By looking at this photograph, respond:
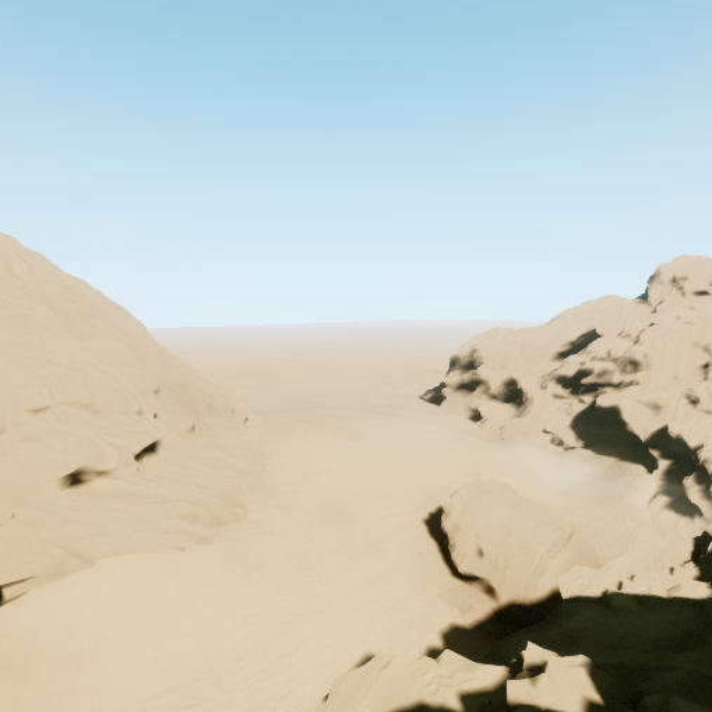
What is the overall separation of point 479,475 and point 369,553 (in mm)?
19707

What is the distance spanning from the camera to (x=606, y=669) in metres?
7.88

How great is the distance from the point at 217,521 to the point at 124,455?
7029mm

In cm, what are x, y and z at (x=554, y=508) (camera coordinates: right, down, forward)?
(1819, 1427, 4111)

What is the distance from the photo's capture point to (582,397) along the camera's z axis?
208 feet

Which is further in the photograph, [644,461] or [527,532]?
[644,461]

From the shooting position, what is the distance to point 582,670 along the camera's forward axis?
723 cm

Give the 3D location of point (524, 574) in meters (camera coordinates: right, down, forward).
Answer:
(9.79, 12.92, 25.84)

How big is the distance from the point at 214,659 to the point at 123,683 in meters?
3.92

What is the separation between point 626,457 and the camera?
166ft

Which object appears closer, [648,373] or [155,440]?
[155,440]

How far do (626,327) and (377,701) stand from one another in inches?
2868

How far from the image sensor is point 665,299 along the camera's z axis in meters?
68.2

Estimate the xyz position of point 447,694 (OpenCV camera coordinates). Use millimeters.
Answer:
(1601, 6013, 7588)

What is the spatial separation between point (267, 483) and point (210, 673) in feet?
50.0

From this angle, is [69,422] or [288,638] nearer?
[288,638]

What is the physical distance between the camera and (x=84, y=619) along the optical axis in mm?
18917

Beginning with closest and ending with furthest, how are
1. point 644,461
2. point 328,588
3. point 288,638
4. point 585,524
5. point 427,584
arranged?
point 288,638 < point 328,588 < point 427,584 < point 585,524 < point 644,461

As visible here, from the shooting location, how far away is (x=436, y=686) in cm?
771

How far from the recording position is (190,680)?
19.0 m

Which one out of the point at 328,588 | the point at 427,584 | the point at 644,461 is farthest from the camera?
the point at 644,461

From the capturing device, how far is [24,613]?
1783cm

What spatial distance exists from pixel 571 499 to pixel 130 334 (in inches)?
1677
